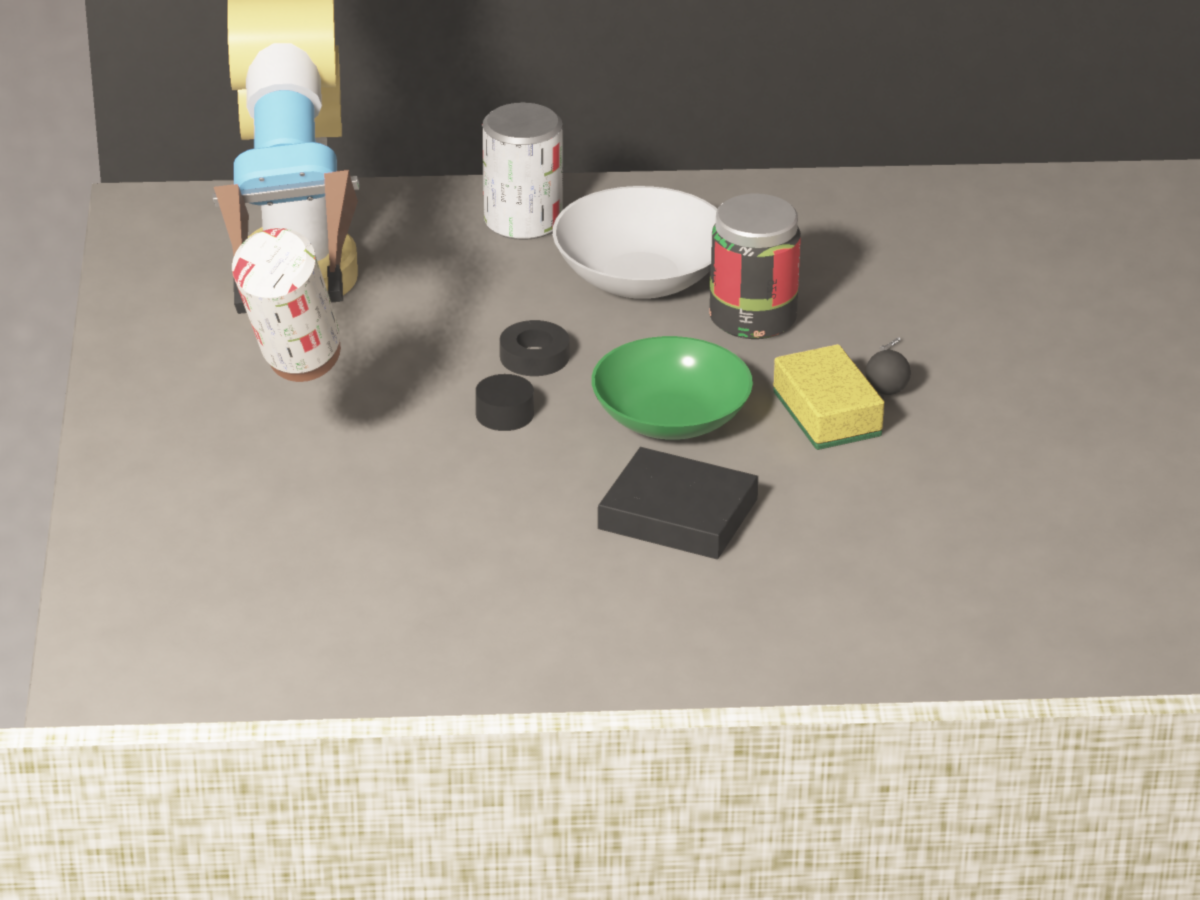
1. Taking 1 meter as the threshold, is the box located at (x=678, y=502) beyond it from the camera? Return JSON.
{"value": true}
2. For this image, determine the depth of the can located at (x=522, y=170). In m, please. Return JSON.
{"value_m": 3.26}
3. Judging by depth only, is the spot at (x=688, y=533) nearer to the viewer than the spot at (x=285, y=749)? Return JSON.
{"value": false}
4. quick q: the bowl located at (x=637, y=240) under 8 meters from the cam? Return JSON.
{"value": true}
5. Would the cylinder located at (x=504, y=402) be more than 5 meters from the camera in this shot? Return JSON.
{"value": false}
